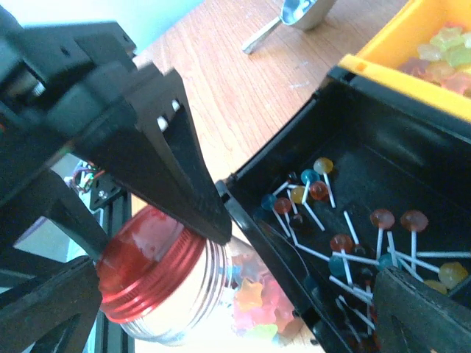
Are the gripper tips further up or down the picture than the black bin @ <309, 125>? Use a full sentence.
In the picture, the gripper tips appear further down.
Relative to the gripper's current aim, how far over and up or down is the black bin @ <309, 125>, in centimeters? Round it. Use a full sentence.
Lining up the fingers on the black bin @ <309, 125> means moving them 6 centimetres to the right and 1 centimetre up.
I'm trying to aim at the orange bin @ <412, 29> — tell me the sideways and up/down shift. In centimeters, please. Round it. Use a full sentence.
To line the gripper up with the orange bin @ <412, 29>, it should move 14 centimetres to the right and 8 centimetres up.
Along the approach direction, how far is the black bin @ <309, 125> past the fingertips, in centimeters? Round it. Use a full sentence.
The black bin @ <309, 125> lies ahead of the gripper tips, along the gripper axis, by 16 centimetres.
